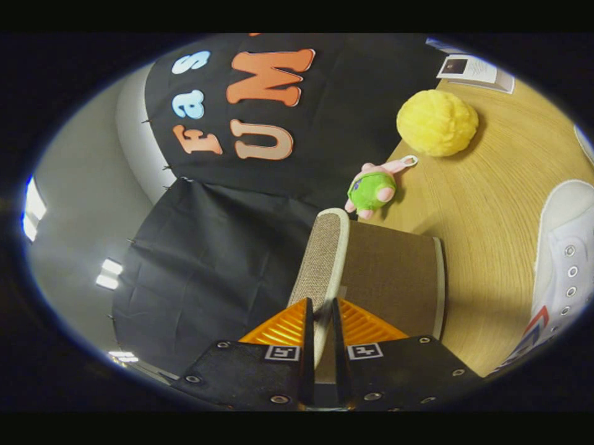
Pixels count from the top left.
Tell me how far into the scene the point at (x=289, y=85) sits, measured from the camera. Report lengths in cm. Approximately 44.6 cm
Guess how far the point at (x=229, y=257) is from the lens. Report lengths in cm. Approximately 81.8 cm
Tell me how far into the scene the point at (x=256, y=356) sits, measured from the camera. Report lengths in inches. Approximately 2.6 in
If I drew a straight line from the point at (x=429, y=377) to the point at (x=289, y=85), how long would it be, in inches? Approximately 23.9 in
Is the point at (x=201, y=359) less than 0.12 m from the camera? Yes
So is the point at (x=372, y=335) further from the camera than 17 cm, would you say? No
